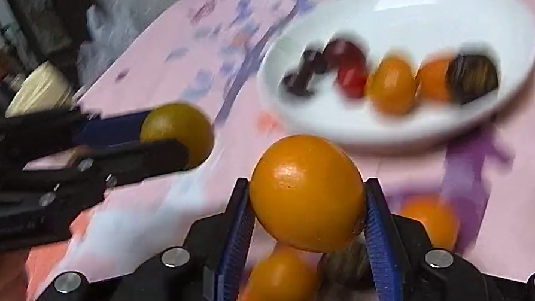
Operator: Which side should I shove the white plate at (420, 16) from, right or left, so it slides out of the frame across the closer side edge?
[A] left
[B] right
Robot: [A] left
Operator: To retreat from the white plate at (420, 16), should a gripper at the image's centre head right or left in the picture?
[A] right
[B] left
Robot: [B] left
